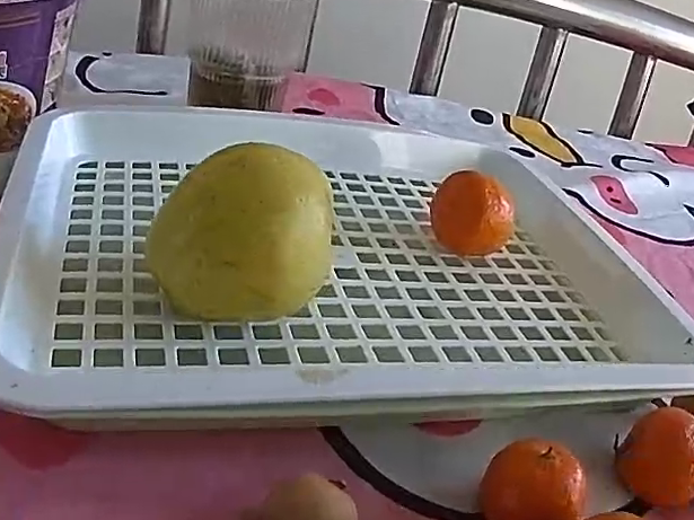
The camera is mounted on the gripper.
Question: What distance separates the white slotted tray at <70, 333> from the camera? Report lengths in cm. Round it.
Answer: 25 centimetres

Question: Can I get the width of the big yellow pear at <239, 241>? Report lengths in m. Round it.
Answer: 0.07 metres

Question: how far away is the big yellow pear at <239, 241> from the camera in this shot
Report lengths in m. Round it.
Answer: 0.23 metres

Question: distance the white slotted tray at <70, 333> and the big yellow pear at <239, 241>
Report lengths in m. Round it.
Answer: 0.08 metres

